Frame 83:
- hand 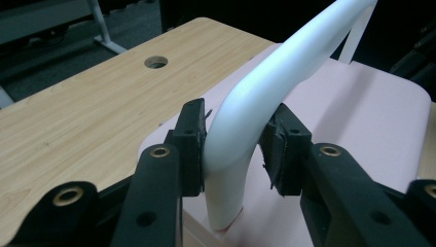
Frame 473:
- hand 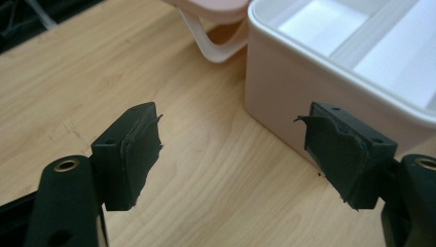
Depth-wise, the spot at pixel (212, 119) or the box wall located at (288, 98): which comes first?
the box wall located at (288, 98)
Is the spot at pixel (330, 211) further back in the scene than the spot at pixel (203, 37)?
no
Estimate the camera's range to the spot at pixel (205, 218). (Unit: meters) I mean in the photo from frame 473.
~0.221 meters
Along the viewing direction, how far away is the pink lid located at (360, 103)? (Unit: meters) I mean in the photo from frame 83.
~0.229 meters
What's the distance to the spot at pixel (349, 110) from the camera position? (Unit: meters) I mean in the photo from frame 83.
~0.220 meters
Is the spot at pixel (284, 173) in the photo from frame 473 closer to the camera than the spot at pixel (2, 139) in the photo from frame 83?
yes
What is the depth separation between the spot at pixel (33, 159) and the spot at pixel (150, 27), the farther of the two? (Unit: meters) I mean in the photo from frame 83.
~1.708 meters
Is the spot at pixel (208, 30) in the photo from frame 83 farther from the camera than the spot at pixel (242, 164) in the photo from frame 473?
yes
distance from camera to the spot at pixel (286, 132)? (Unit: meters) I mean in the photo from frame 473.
~0.234 meters
